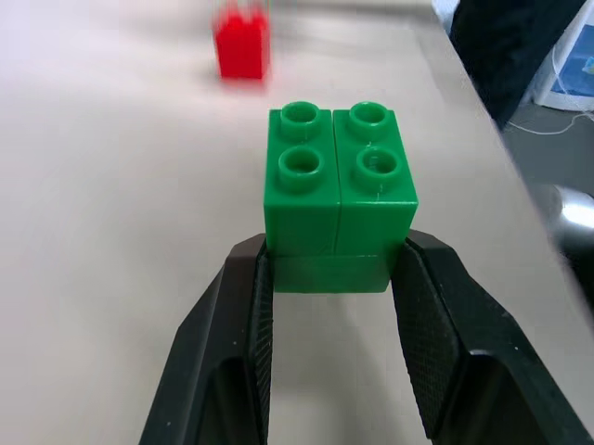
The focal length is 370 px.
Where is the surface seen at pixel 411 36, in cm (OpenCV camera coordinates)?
(10.2, -16.7, 32.6)

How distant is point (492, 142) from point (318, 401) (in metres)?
0.18

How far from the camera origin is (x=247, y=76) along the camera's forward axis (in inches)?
9.66

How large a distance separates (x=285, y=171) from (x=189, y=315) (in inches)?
1.38

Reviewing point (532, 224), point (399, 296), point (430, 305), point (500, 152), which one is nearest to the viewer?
point (430, 305)

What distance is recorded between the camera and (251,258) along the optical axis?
0.08 m

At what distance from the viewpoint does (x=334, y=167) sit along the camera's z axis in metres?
0.09

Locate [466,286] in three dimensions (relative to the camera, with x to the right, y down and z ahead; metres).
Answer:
(0.032, 0.012, 0.068)

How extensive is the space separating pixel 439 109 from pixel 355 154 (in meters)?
0.17

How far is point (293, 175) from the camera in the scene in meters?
0.08

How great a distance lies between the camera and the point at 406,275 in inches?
3.34

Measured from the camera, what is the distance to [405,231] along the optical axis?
84 millimetres

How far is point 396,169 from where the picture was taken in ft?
0.26

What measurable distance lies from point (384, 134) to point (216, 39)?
0.18 m

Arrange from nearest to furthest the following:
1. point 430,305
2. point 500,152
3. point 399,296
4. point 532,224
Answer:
point 430,305 → point 399,296 → point 532,224 → point 500,152

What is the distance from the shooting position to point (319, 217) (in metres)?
0.08

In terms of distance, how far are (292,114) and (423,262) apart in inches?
1.88

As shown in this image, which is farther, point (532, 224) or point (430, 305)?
point (532, 224)

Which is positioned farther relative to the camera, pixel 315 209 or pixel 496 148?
pixel 496 148

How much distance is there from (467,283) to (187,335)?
0.173ft

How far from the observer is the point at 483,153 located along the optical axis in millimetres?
197

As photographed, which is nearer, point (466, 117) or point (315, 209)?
point (315, 209)

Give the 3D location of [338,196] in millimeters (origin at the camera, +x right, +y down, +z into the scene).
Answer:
(9, -6, 79)
